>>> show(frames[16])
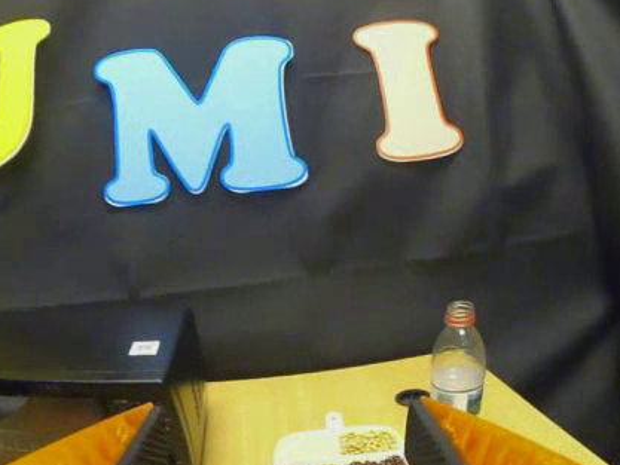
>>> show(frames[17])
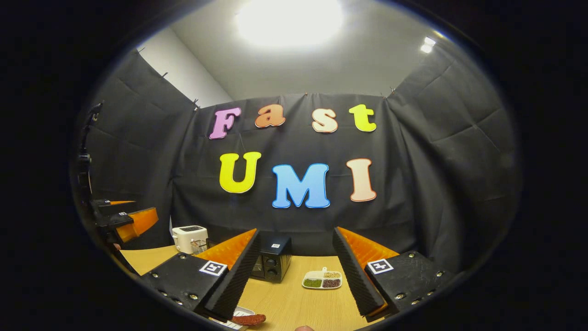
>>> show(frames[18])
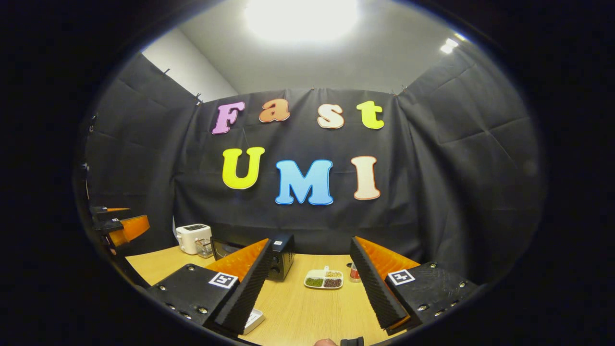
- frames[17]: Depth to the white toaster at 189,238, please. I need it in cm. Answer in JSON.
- {"answer_cm": 56.3}
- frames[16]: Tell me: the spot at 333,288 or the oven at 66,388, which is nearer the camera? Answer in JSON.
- {"answer": "oven at 66,388"}
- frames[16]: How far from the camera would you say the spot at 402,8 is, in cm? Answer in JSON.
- {"answer_cm": 77.9}
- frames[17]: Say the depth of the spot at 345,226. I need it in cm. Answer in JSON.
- {"answer_cm": 75.0}
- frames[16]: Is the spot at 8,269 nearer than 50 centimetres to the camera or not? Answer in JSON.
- {"answer": false}
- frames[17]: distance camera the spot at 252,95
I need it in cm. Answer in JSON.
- {"answer_cm": 233.9}
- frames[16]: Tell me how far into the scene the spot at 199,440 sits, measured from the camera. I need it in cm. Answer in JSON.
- {"answer_cm": 50.1}
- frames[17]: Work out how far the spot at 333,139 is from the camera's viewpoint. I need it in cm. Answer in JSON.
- {"answer_cm": 91.8}
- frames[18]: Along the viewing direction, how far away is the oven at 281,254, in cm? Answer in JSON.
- {"answer_cm": 48.8}
